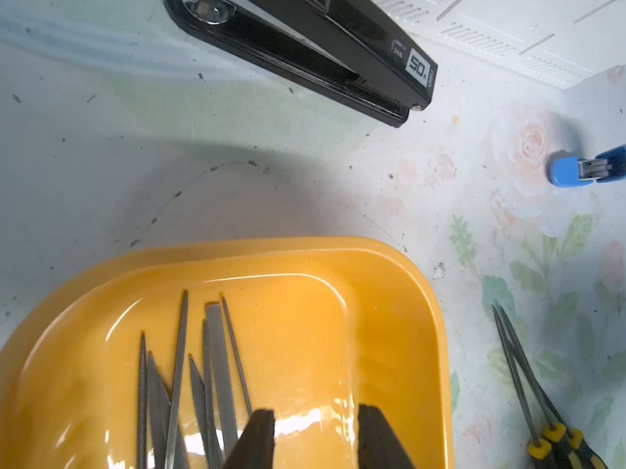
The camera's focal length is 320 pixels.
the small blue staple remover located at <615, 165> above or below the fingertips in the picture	Above
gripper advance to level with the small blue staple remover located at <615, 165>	19.2 centimeters
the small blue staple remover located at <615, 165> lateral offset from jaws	Right 24.4 centimeters
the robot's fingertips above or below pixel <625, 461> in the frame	Above
